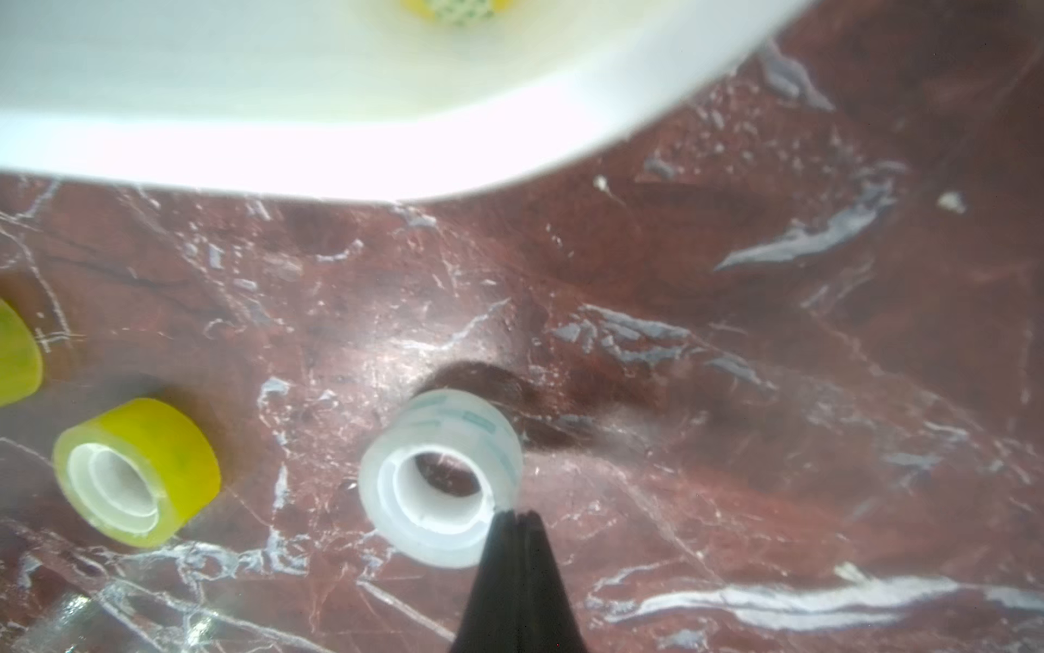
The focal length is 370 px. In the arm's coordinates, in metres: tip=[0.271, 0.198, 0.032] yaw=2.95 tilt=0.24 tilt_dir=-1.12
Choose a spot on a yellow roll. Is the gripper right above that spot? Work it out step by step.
Yellow roll: pixel (136, 463)
Where the gripper would land: (526, 467)
Gap right in the picture ≈ -0.130 m
Gap up in the picture ≈ -0.002 m
Picture right, in the arm's axes = (cos(yaw), sin(yaw)) = (cos(2.95), sin(2.95)) = (-0.982, 0.190)
Picture up, in the arm's axes = (-sin(yaw), cos(yaw)) = (-0.190, -0.982)
Move = gap right * picture right + gap up * picture up = -0.130 * (-0.982, 0.190) + (-0.002) * (-0.190, -0.982) = (0.128, -0.023) m
Target = tip + move = (0.271, 0.198) + (0.128, -0.023) = (0.399, 0.175) m
Length of the move = sqrt(0.128^2 + (-0.023)^2) = 0.130 m
Lined up (within 0.02 m)? 0.130 >= 0.02, so no
